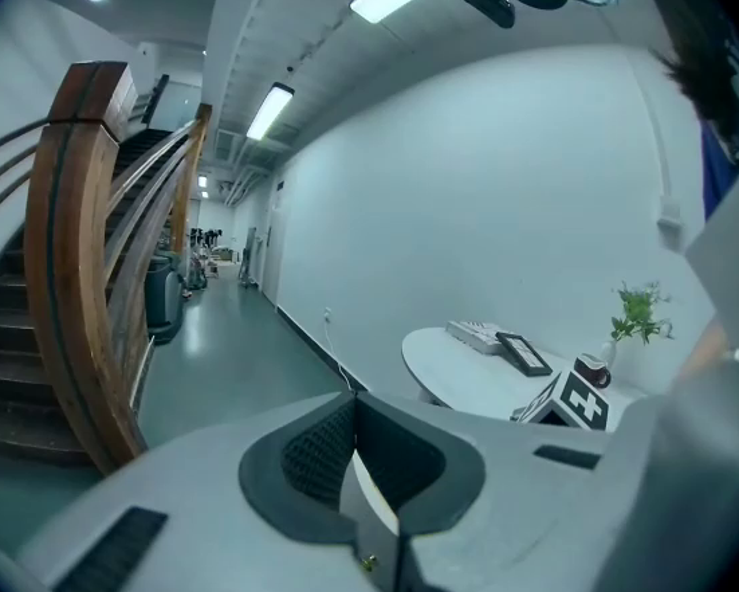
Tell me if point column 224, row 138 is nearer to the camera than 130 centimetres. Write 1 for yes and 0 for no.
0
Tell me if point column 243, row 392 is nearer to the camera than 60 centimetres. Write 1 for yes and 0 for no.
0
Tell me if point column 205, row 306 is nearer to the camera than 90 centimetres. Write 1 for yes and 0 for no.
0
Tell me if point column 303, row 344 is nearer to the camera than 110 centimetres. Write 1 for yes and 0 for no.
0
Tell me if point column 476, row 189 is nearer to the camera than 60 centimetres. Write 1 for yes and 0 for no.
0
